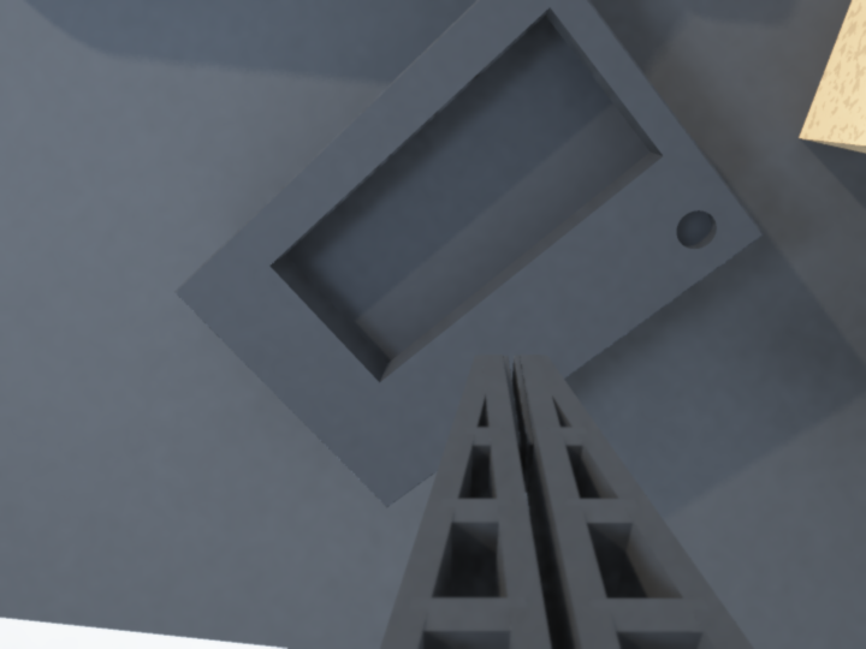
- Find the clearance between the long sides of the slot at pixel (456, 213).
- 0.041 m.
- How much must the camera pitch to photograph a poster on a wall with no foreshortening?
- 71°.
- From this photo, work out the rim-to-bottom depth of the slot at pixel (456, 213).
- 0.014 m.
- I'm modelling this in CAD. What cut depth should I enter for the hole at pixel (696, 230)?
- 0.004 m.
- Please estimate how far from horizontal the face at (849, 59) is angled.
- 90°.
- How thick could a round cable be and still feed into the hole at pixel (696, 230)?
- 0.009 m.
